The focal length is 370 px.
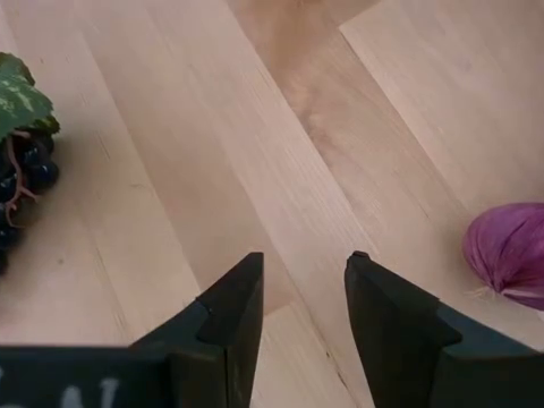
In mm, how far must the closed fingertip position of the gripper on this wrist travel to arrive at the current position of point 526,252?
91

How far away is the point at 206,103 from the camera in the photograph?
22.2 cm

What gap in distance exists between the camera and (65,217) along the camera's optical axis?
8.87 inches

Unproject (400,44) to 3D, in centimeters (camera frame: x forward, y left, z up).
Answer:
(20.6, -7.3, 9.0)

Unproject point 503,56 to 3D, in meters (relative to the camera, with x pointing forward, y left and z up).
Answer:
(0.193, -0.124, 0.079)

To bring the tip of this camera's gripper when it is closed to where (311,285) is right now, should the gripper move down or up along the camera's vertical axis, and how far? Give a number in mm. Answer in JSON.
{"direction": "down", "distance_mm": 24}

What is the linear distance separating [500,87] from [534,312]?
114 mm

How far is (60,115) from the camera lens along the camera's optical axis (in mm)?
240

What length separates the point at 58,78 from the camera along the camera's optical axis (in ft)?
0.81

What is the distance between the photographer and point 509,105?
0.617 feet

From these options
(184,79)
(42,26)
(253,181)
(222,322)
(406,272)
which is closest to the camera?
(222,322)

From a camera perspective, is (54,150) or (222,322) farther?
(54,150)

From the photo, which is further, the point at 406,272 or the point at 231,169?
the point at 231,169

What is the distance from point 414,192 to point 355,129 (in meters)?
0.05

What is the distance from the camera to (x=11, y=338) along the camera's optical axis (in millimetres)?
217

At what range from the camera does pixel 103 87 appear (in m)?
0.24

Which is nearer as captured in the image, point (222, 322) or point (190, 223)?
point (222, 322)

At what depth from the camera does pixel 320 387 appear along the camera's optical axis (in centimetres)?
18.0

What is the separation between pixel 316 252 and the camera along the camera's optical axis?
0.19 meters

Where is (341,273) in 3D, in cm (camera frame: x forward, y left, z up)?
(18.8, -3.6, -3.6)

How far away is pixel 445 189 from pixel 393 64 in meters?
0.08

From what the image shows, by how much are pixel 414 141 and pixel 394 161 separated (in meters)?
0.01

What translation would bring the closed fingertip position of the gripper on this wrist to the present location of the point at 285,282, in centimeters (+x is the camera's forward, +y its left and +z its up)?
(8.4, 0.4, -2.3)

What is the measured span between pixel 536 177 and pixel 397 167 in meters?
0.07

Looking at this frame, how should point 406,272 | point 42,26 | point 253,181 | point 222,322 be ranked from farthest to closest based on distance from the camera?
point 42,26, point 253,181, point 406,272, point 222,322

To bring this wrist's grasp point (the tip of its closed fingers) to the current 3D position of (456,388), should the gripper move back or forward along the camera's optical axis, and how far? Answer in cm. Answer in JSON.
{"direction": "back", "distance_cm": 5.6}

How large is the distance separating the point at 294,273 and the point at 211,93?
119 millimetres
